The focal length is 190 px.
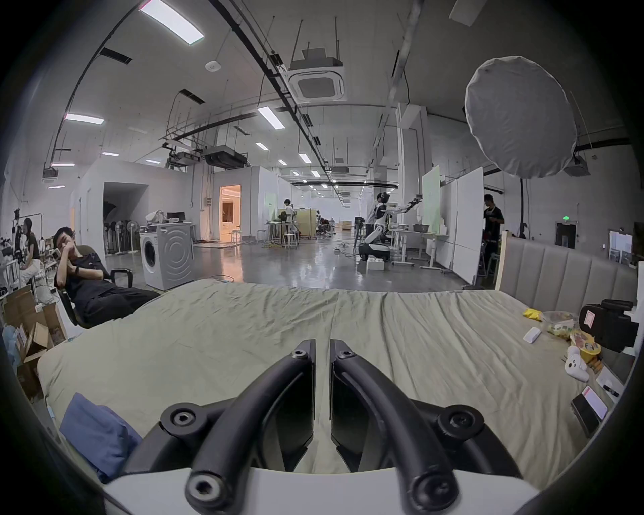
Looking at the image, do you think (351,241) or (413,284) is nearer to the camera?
(413,284)

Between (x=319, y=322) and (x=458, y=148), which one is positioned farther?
(x=458, y=148)

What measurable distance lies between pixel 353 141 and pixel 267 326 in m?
7.835

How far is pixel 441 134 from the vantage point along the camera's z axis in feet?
16.643

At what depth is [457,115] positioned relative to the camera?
4.133 m

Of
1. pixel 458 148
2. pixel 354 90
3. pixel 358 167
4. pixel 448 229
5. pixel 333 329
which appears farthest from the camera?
pixel 358 167

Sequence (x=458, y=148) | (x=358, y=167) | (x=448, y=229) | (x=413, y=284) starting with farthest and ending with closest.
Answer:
1. (x=358, y=167)
2. (x=458, y=148)
3. (x=448, y=229)
4. (x=413, y=284)

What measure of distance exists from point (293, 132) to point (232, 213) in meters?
3.954

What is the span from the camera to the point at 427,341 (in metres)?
0.521

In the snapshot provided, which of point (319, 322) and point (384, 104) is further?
point (384, 104)

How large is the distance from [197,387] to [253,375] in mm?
145

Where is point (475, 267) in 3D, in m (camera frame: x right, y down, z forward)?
(2.222, 0.137, 2.203)

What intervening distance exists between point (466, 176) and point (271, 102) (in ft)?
15.222

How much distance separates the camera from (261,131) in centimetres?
593.3

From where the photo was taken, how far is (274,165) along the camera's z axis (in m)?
7.466

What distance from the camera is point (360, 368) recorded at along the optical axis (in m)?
0.075

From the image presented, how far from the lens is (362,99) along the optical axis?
4528 millimetres

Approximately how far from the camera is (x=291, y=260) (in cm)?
426.2

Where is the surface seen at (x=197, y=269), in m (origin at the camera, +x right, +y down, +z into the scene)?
(-2.517, 0.224, 3.329)

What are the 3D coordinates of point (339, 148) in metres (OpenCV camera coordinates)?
(0.719, -4.555, 7.085)

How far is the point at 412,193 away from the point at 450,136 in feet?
10.401

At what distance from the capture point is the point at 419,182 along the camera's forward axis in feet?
16.990

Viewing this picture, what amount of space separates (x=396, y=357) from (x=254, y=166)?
7675 millimetres
